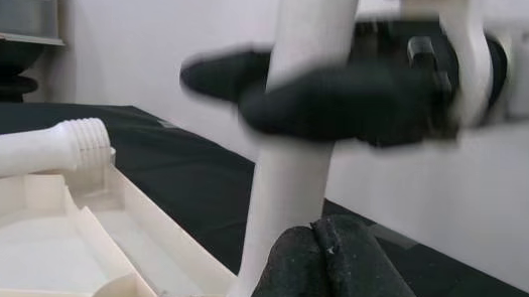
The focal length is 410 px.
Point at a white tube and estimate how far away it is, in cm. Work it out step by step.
Position in the image: (77, 144)
Edge pixels: (33, 130), (38, 172)
Apparent size = √((38 − 33)² + (172 − 130)²) = 42 px
Physical size ≈ 3.9 cm
Depth = focal length × physical size / apparent size = 410 × 3.9 / 42 = 38.1 cm
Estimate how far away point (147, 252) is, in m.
0.347
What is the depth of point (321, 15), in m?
0.171
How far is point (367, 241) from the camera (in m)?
0.078
